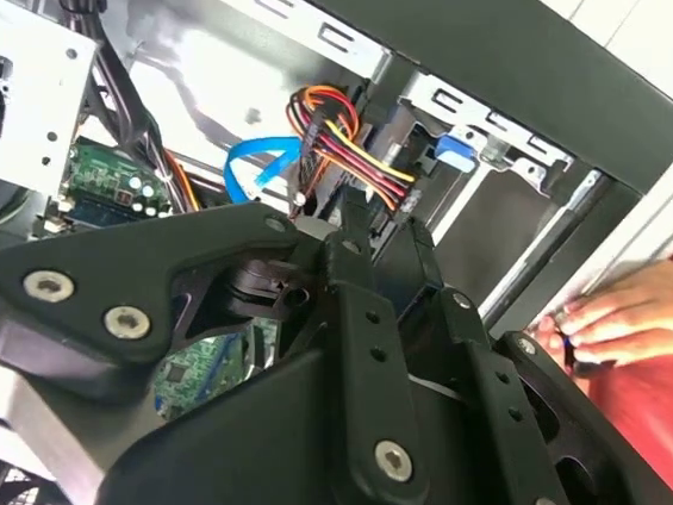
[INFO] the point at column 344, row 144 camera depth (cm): 19.6
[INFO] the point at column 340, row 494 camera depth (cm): 6.3
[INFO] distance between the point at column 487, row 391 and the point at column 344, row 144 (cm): 13.1
